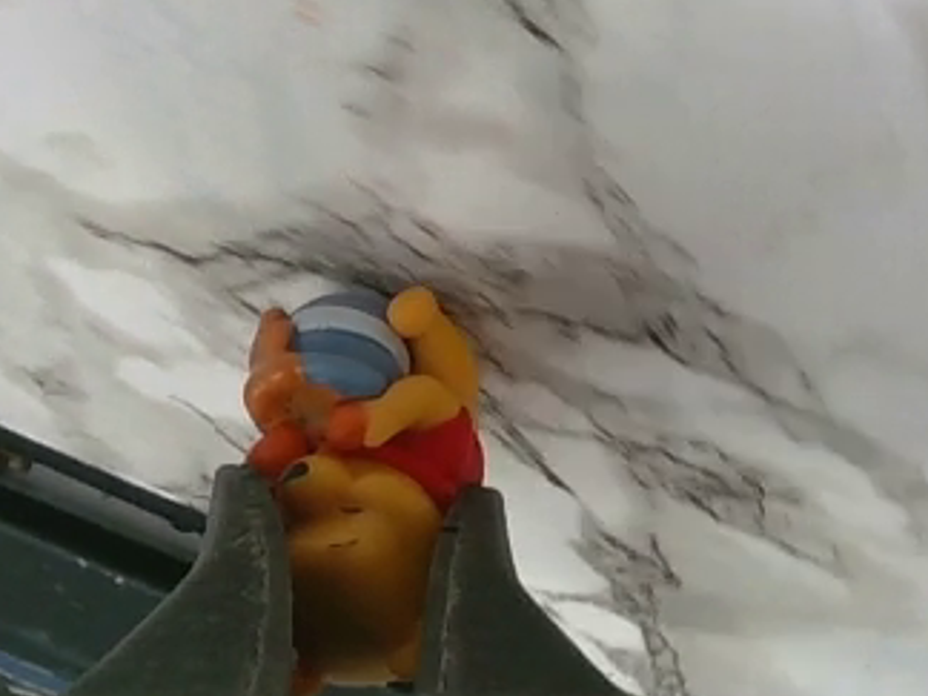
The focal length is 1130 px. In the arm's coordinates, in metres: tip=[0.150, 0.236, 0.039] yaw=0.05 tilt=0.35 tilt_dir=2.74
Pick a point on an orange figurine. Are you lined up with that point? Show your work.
Orange figurine: at (359, 393)
Going straight down, the gripper lands at: (442, 375)
Offset right in the image ~ -0.004 m
Offset up in the image ~ 0.015 m
Image right, in the arm's axes = (cos(yaw), sin(yaw)) = (cos(0.05), sin(0.05)) = (0.999, 0.050)
Image up, in the arm's axes = (-sin(yaw), cos(yaw)) = (-0.050, 0.999)
Move = offset right * image right + offset up * image up = -0.004 * (0.999, 0.050) + 0.015 * (-0.050, 0.999) = (-0.005, 0.015) m
New position = tip + move = (0.150, 0.236) + (-0.005, 0.015) = (0.145, 0.251) m
Distance to move = sqrt((-0.005)**2 + 0.015**2) = 0.016 m
Lined up (within 0.02 m)? 0.016 < 0.02, so yes
